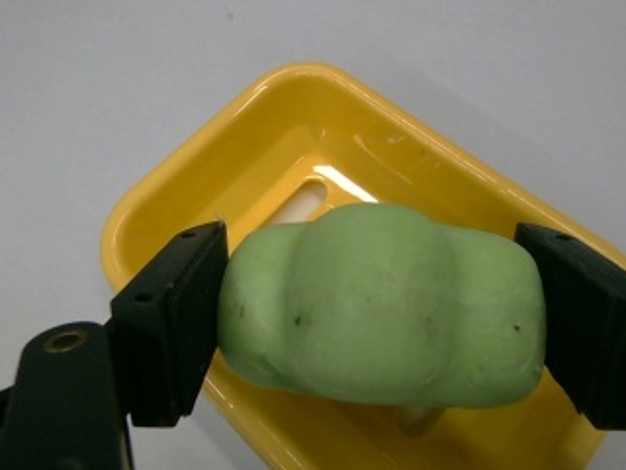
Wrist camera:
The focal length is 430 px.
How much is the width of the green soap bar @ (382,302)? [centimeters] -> 3.3 centimeters
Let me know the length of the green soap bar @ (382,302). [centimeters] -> 6.1 centimeters
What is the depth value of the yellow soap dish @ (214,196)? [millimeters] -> 140 millimeters
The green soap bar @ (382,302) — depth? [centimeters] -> 6.3 centimeters
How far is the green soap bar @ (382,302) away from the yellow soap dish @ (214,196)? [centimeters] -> 9.2 centimeters
